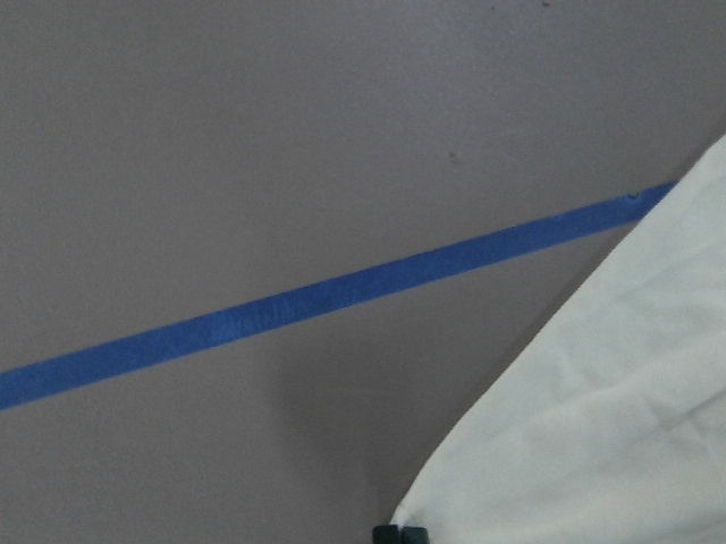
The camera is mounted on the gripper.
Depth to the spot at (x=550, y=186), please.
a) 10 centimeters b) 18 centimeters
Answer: b
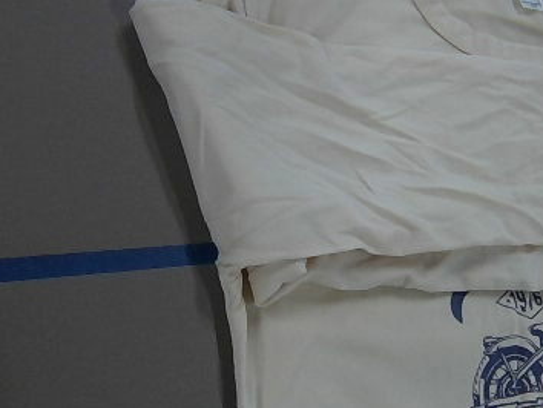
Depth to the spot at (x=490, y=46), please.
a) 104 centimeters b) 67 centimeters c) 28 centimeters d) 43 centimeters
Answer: d
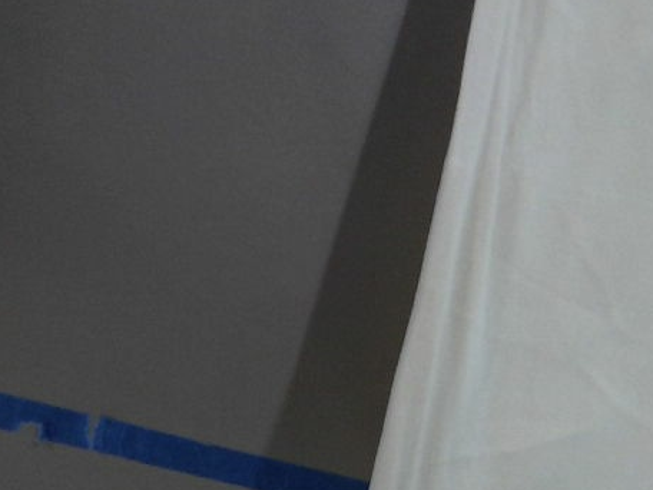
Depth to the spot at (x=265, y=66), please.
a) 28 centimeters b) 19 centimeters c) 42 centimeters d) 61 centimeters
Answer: b
